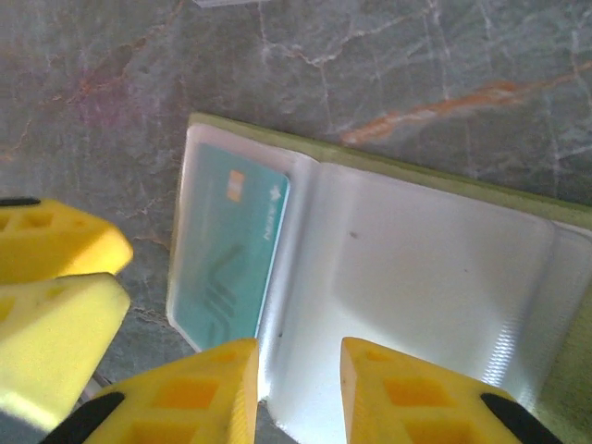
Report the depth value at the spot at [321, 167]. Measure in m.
0.119

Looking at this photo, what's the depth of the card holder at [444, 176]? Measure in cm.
10.2

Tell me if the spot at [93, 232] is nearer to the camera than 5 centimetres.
no

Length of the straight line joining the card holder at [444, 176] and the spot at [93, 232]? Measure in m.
0.115

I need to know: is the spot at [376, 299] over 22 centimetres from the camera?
no

